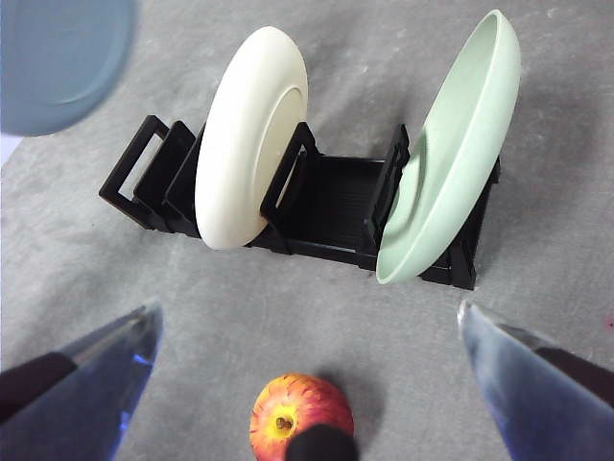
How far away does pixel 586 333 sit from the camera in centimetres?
30.9

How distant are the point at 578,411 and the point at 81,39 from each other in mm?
347

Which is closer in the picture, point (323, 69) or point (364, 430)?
point (364, 430)

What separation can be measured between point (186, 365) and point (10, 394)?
36.7 cm

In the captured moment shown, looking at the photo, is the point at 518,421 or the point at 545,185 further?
the point at 545,185

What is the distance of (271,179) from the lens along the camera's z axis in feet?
1.290

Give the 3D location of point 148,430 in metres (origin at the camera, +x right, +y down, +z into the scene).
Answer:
(-0.154, 0.187, 0.403)

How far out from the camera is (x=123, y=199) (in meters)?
0.501

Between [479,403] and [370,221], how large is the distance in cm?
15.5

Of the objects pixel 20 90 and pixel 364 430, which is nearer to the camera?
pixel 20 90

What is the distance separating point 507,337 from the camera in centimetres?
10.8

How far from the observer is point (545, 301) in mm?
330

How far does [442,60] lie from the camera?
0.496 meters

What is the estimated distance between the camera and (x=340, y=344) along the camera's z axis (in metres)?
0.375

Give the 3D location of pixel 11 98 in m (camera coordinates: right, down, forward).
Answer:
(-0.198, -0.085, 0.282)

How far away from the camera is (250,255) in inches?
18.15

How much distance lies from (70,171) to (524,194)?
2.108 ft
